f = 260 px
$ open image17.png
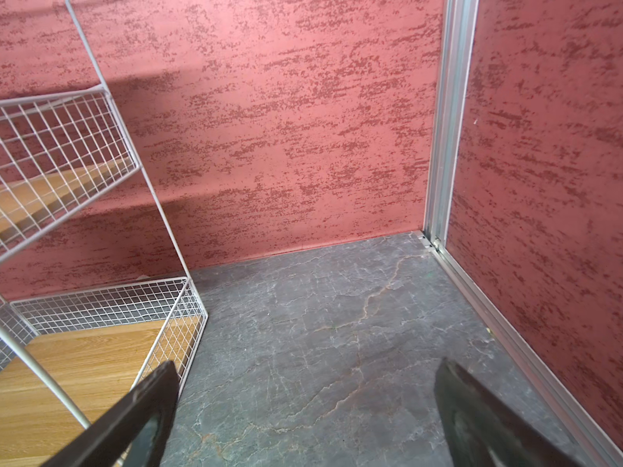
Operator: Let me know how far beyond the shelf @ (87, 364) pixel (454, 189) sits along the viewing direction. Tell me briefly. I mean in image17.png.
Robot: Depth difference is 124 mm.
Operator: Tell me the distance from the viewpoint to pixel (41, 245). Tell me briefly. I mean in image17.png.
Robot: It's about 507 mm away.
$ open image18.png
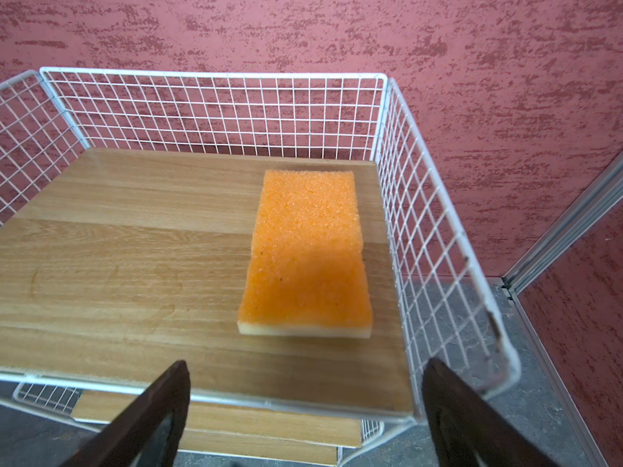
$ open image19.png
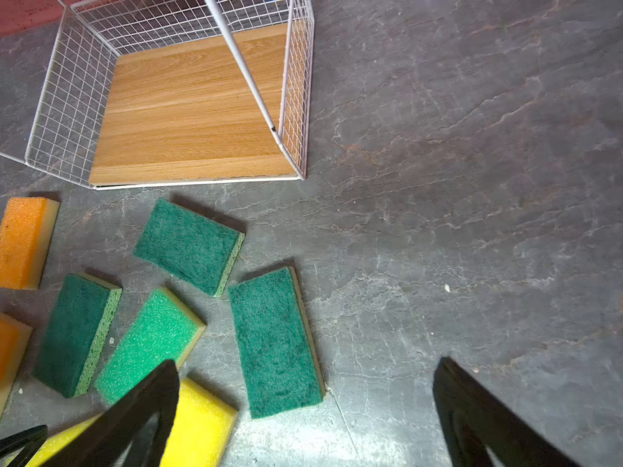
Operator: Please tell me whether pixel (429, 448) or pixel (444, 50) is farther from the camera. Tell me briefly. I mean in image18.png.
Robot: That's pixel (429, 448).
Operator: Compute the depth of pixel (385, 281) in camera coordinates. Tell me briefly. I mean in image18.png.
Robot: Roughly 167 mm from the viewpoint.
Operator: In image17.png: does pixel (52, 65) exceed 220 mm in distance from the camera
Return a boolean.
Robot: True
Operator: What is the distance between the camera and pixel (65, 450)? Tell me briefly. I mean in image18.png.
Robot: Maybe 435 mm.
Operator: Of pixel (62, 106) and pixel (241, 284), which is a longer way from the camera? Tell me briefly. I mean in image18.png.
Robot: Pixel (62, 106) is farther.
